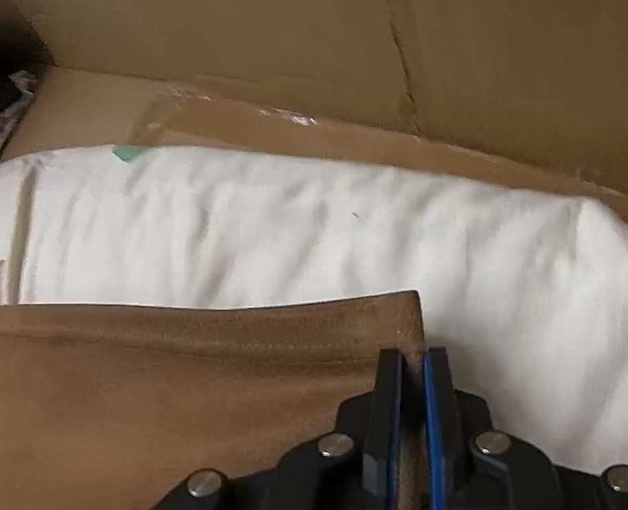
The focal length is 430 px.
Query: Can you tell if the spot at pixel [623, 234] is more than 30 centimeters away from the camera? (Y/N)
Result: N.
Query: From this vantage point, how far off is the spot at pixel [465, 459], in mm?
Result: 72 millimeters, roughly.
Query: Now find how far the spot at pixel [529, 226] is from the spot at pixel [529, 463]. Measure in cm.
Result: ~9.1 centimeters
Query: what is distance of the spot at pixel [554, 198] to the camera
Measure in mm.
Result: Depth: 134 millimeters.
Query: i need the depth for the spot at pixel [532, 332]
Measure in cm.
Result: Somewhere near 12.1 centimeters.
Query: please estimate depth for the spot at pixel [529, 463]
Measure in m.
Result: I'd estimate 0.064 meters.
